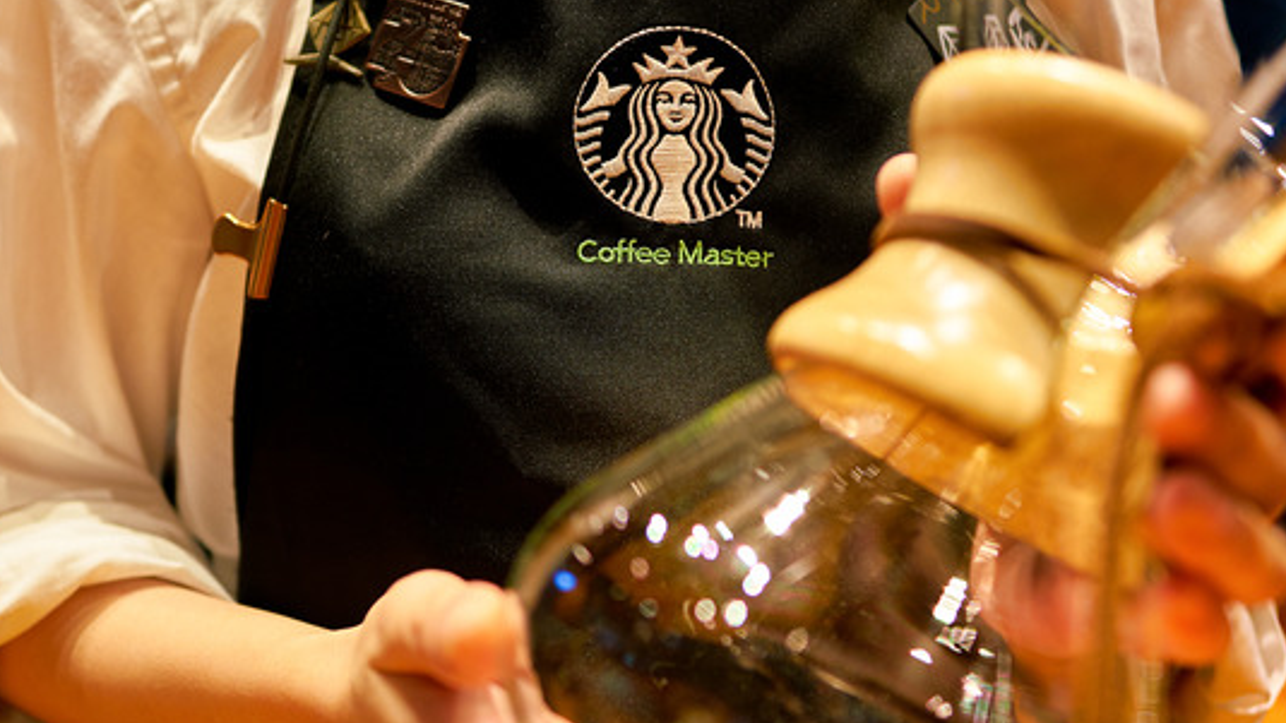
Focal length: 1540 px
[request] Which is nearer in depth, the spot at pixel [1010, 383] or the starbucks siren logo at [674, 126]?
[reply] the spot at pixel [1010, 383]
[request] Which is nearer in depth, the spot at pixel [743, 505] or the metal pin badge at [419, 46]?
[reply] the spot at pixel [743, 505]
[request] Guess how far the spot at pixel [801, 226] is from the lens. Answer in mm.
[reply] I'd say 565 mm.
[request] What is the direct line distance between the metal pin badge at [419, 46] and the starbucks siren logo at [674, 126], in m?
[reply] Best guess: 0.104 m.
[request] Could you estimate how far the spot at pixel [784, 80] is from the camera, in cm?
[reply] Its depth is about 55.9 cm.
